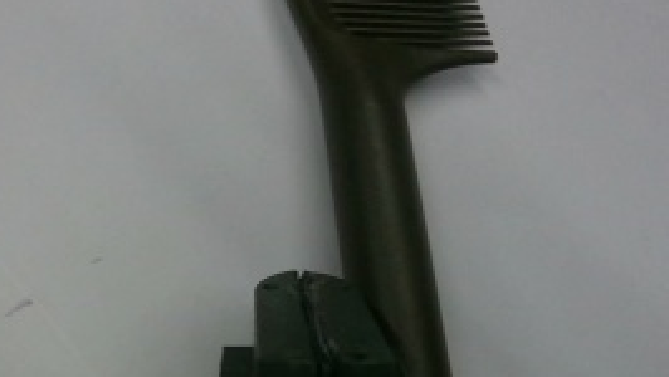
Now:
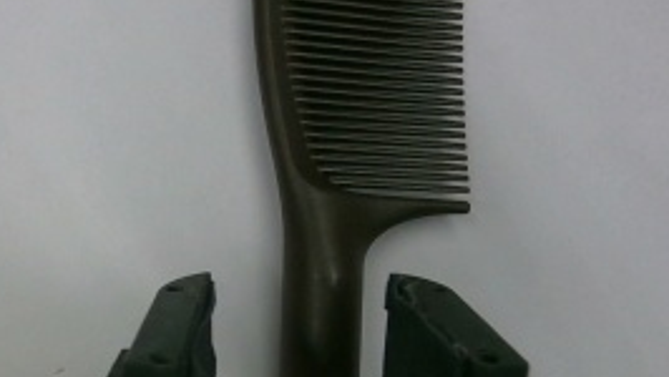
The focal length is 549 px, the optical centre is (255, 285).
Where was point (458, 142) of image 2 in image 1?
[470, 13]
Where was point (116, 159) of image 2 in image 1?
[144, 54]
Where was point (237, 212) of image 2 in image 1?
[267, 91]
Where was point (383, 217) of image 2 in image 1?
[414, 70]
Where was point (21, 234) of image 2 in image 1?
[50, 129]
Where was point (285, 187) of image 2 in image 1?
[314, 51]
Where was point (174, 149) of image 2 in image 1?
[200, 41]
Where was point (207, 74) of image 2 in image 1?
out of view
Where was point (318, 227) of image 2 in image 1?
[352, 77]
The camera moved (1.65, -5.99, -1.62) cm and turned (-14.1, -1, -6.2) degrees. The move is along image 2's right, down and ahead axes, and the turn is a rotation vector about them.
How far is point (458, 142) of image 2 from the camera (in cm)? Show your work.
Same point in image 1: (470, 13)
Lens distortion: small
Without the rotation = (470, 13) rotated by (14.1, 1, 6.2) degrees = (561, -154)
Parallax in y = -154 - 142 = -296 px
Pixels from centre = -154 - 285 = -439 px
Depth = (focal length × move down - pixels from centre × move ahead) / parallax = (549 × (-5.99) - (-439) × (-1.62)) / (-296) = (-3288.51 - 711.18) / (-296) = -3999.69 / (-296) = 13.5 cm
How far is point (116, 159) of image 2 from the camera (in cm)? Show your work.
Same point in image 1: (144, 54)
Lens distortion: small
Without the rotation = (144, 54) rotated by (14.1, 1, 6.2) degrees = (175, -139)
Parallax in y = -139 - 159 = -298 px
Pixels from centre = -139 - 285 = -424 px
Depth = (focal length × move down - pixels from centre × move ahead) / parallax = (549 × (-5.99) - (-424) × (-1.62)) / (-298) = (-3288.51 - 686.88) / (-298) = -3975.39 / (-298) = 13.3 cm
